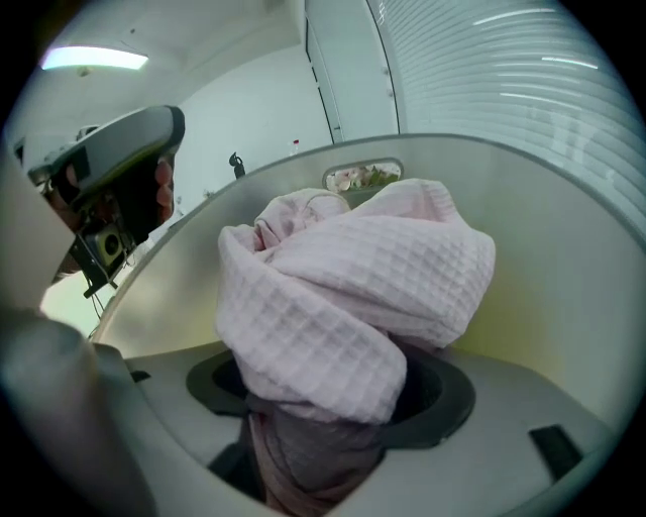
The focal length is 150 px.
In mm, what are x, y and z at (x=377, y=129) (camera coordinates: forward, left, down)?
(645, -278, -692)

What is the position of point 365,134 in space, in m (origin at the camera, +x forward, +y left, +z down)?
(0.804, -0.265, -0.804)

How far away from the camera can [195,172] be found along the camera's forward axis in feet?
6.739

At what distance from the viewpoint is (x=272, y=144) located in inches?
79.51

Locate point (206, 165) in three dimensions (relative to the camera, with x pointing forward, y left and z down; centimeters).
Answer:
(202.4, 206.5, -165.8)

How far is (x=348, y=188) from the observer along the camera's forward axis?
0.311 metres

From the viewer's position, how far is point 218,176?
2202 millimetres

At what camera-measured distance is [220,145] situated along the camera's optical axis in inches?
73.66

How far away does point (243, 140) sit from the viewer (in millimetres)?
1900

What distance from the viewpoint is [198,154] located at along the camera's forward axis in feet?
6.155

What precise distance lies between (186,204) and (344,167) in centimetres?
371.1

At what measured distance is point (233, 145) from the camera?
1.920 meters

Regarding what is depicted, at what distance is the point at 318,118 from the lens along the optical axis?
1.810m
